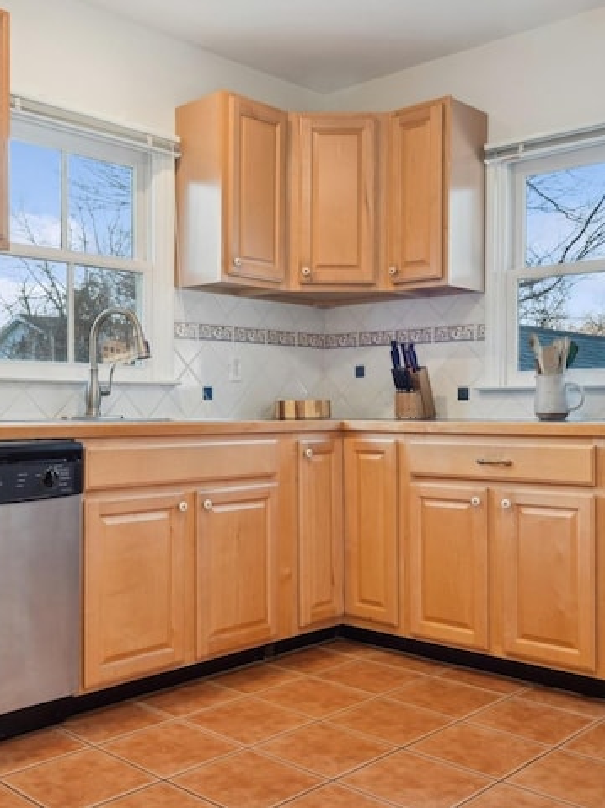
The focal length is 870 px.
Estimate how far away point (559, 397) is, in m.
3.230
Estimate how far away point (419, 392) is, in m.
3.705
